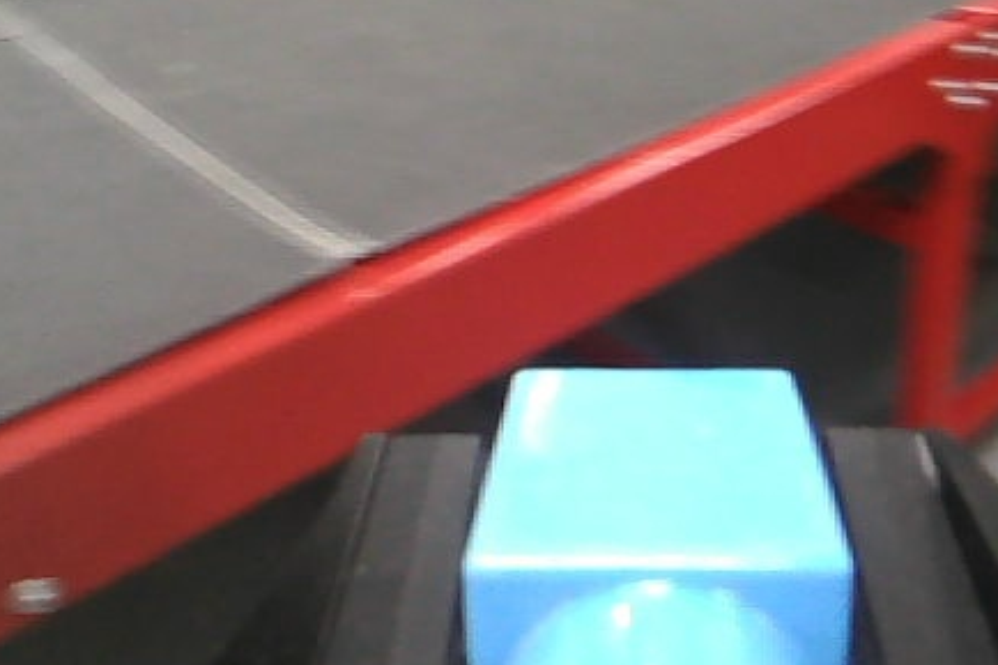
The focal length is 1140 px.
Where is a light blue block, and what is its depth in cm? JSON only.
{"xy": [663, 498], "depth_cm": 9.9}
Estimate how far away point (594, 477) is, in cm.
10.1
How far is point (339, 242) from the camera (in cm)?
71.4
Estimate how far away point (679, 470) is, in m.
0.103
